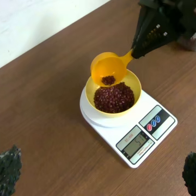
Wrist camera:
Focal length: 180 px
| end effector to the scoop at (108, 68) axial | 24.4 centimetres |
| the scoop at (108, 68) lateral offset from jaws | 0.5 centimetres to the right |
